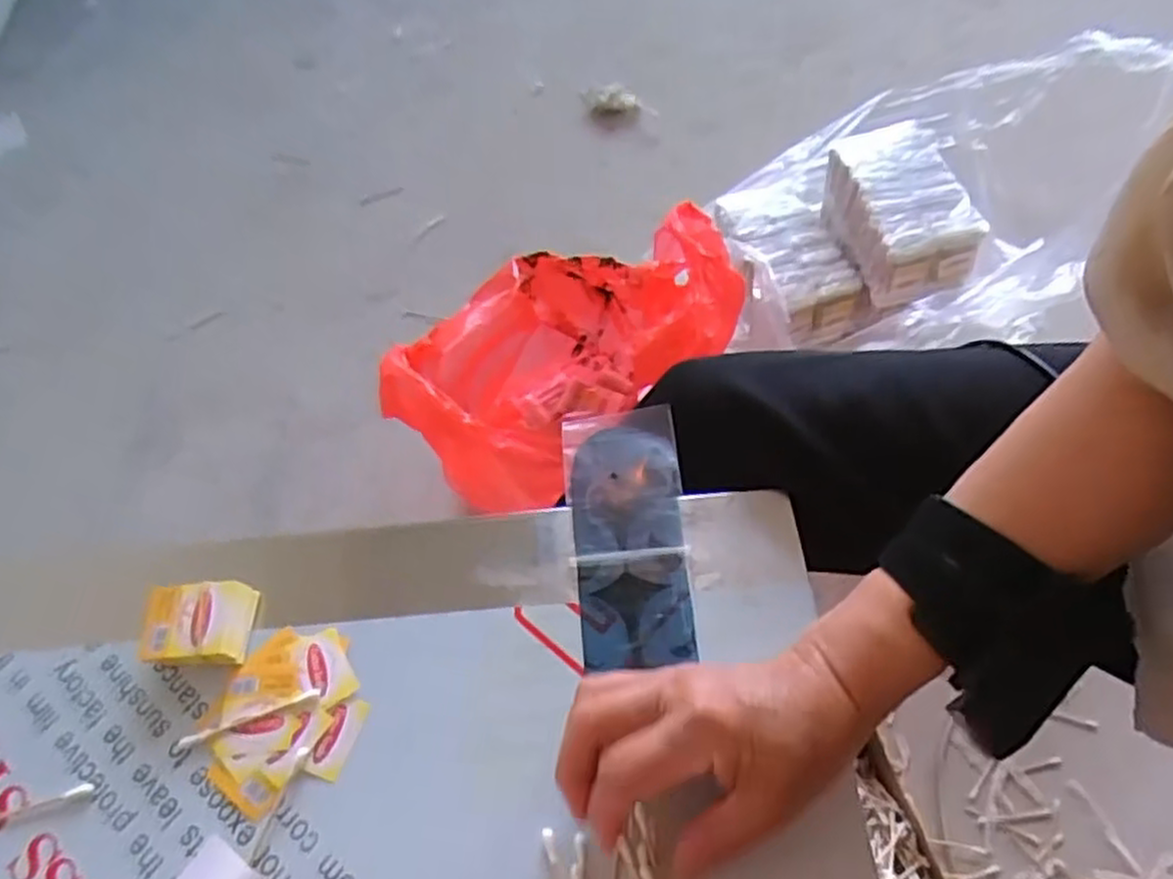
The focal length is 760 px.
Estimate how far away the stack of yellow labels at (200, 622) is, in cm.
40.9
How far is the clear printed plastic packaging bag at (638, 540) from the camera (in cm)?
43.0
